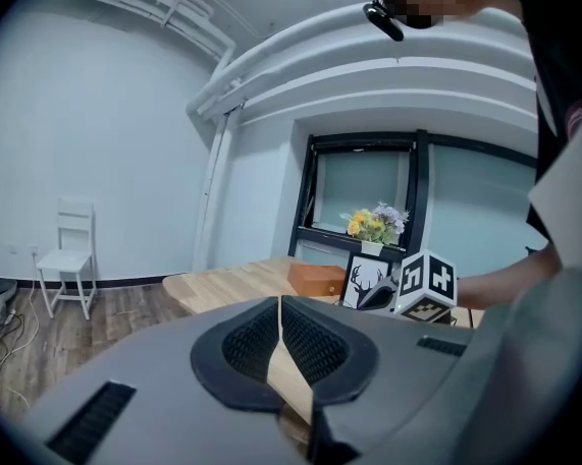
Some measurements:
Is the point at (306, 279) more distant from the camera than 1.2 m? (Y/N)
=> N
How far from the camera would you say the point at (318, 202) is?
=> roughly 1.42 m
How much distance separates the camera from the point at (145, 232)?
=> roughly 1.15 m
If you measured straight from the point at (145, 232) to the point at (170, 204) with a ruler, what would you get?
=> roughly 0.39 m
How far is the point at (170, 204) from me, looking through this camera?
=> roughly 1.31 m
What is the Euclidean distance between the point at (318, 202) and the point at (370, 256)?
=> roughly 0.99 m
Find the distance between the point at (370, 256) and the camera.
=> roughly 0.50 m
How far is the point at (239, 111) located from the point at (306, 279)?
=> roughly 1.63 m
